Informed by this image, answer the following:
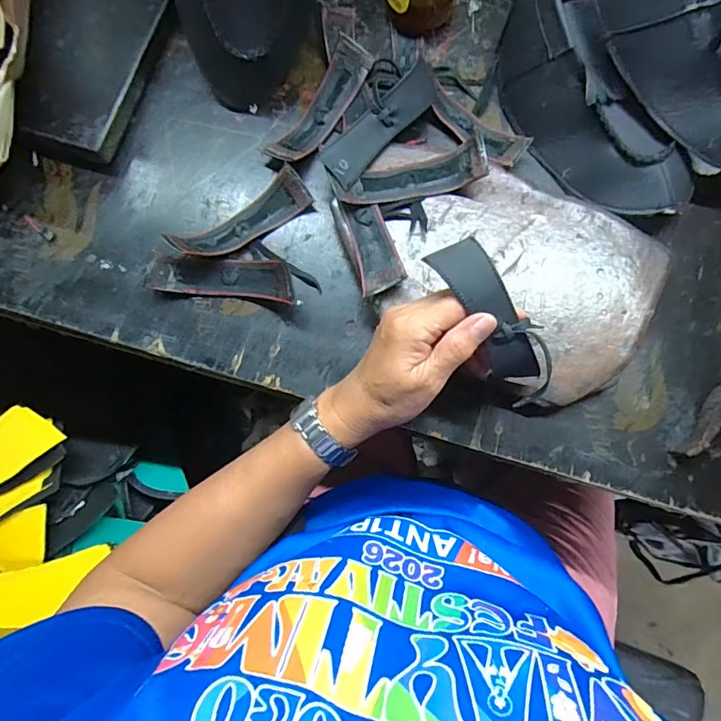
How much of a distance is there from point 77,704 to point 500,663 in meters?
0.191

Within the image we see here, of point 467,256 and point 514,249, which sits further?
point 514,249

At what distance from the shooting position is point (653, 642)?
3.311 ft

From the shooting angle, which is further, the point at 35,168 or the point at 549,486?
the point at 549,486

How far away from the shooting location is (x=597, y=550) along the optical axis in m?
0.500

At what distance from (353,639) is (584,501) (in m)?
0.399

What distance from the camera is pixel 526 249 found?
1.225 feet

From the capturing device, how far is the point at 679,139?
35.9 cm

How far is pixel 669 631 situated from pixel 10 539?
1.215 meters

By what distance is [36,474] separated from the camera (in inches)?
20.45

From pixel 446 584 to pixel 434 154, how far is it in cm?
32.5

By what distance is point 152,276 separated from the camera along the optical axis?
38.6cm

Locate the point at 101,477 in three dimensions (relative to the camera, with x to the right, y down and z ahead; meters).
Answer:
(-0.289, 0.130, 0.528)

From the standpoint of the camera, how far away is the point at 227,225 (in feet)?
1.296

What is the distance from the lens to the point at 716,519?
13.76 inches

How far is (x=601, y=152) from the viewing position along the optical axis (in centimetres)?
37.3

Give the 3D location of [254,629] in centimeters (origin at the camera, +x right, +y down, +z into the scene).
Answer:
(-5.0, 12.7, 22.4)

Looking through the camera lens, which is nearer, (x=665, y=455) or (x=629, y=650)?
(x=665, y=455)

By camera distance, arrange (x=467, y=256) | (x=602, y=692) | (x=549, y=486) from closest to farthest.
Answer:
1. (x=602, y=692)
2. (x=467, y=256)
3. (x=549, y=486)

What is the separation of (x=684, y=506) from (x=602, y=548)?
181 millimetres

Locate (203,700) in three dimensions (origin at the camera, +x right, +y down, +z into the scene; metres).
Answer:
(-0.063, 0.136, 0.190)

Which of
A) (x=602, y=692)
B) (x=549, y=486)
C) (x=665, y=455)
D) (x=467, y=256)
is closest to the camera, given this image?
(x=602, y=692)

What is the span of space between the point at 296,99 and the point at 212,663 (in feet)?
1.402
